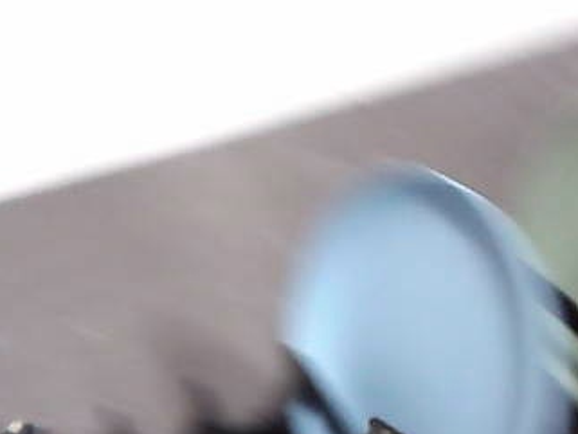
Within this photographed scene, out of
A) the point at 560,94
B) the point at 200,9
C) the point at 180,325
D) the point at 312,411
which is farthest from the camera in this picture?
the point at 560,94

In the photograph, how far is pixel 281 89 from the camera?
865mm

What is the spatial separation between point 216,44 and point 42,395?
0.389m

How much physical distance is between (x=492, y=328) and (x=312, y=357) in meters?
0.121

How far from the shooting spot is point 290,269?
0.698 m

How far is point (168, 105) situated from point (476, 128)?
12.17 inches

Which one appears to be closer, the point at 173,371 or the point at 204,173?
the point at 173,371

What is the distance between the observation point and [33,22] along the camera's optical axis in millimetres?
718

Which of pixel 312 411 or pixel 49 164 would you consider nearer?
pixel 312 411

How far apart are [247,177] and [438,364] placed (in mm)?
384

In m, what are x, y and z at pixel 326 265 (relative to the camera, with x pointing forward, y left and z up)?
(0.518, -0.024, -0.031)

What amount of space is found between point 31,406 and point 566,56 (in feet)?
2.304

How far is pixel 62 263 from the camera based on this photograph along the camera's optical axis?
2.334 feet

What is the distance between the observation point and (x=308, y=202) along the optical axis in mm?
773

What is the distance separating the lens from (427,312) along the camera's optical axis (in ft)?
1.586

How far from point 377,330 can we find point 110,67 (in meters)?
0.404

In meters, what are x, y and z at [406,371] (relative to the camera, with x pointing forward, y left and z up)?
(0.487, -0.069, -0.092)

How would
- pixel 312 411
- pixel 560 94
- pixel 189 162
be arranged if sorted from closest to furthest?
pixel 312 411 → pixel 189 162 → pixel 560 94

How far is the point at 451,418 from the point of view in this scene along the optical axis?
1.494 feet

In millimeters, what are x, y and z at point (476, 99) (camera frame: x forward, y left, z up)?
(902, -194, 121)

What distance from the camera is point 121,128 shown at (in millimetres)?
810

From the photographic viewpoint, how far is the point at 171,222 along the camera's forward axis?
756 mm

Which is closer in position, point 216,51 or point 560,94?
point 216,51
